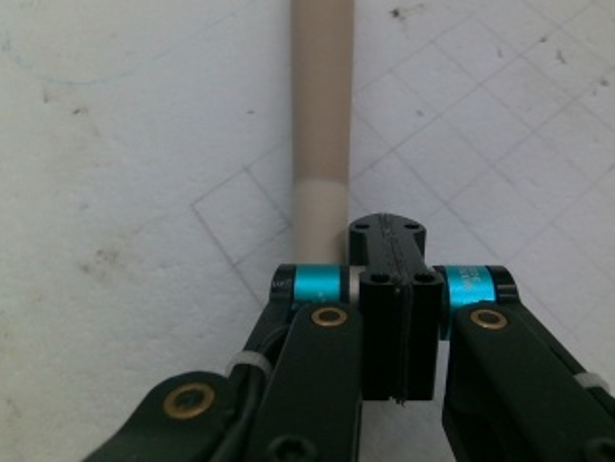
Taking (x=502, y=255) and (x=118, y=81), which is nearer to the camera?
(x=502, y=255)

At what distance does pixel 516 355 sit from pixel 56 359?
0.368 ft

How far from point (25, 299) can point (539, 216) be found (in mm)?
147

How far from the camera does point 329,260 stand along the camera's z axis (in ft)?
0.32

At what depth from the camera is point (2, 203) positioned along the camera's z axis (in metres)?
0.13

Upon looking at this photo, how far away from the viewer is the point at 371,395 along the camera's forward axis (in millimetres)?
79

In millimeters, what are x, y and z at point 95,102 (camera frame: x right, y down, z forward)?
(-70, -43, 145)

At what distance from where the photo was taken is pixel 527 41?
0.457 ft

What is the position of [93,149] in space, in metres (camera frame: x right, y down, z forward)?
(-0.068, -0.026, 0.138)

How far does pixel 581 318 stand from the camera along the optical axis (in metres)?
0.10

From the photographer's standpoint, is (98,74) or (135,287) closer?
(135,287)

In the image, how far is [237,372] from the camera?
65mm

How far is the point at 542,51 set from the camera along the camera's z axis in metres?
0.14

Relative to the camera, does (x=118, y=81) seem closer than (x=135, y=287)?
No

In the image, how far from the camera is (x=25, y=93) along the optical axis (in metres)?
0.15

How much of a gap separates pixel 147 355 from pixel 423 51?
129mm

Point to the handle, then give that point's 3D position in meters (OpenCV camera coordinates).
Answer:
(319,116), at (0.004, -0.036, 0.132)

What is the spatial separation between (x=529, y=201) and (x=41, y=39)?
0.18 m
